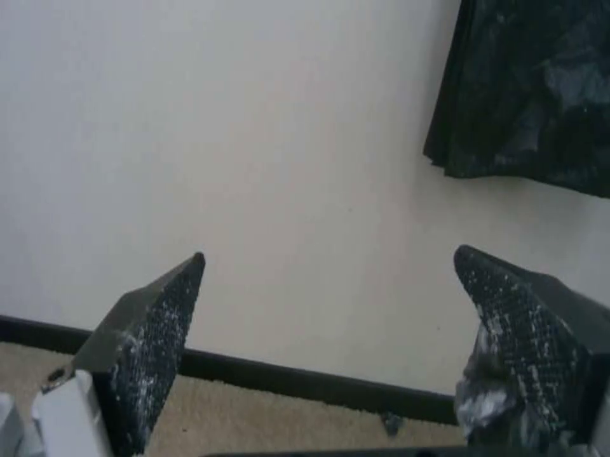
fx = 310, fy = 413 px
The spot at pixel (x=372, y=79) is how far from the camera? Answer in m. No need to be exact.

0.47 m

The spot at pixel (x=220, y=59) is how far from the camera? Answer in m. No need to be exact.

0.48 m

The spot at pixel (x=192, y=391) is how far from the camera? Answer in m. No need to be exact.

0.67 m

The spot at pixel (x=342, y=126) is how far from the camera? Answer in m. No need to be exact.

0.50 m

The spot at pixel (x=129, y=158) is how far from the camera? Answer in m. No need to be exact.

0.55 m

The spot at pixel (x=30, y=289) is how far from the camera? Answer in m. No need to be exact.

0.68 m

